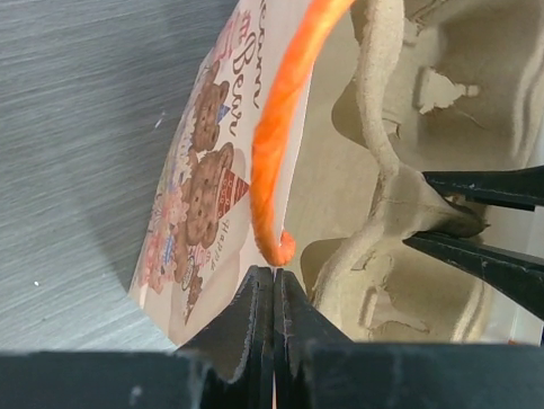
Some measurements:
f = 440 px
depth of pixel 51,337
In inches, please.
Pixel 51,337 sits about 13.8 in away.
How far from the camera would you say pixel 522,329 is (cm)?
Close to 19.1 cm.
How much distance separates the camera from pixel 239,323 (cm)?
Approximately 9.2 cm.
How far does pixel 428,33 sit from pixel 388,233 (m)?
They're about 0.098 m apart.
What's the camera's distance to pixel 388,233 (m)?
Estimated at 0.154 m.
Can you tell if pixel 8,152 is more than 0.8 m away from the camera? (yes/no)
No.
